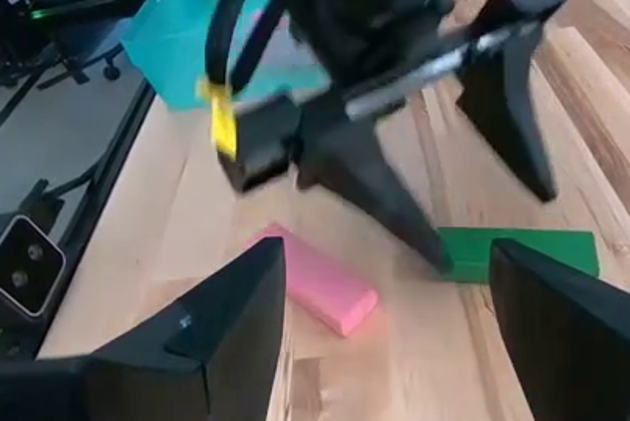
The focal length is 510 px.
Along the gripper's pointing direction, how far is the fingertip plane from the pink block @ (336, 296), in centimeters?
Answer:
11.0 centimeters.
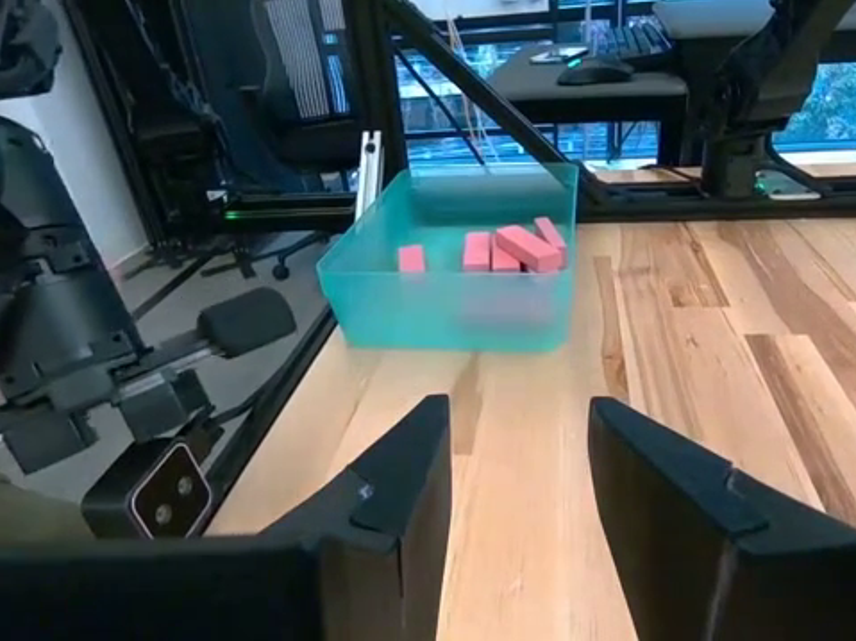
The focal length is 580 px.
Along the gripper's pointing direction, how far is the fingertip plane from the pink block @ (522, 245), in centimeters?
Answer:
40.3 centimeters.
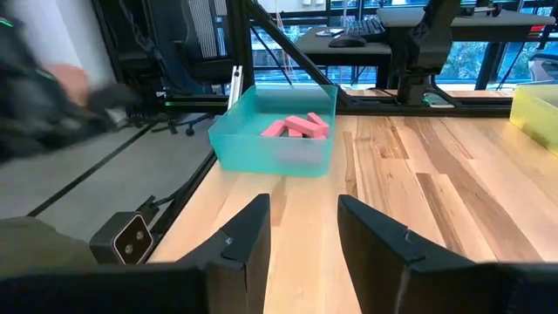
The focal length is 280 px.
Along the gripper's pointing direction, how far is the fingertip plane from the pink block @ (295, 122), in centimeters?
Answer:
42.1 centimeters.
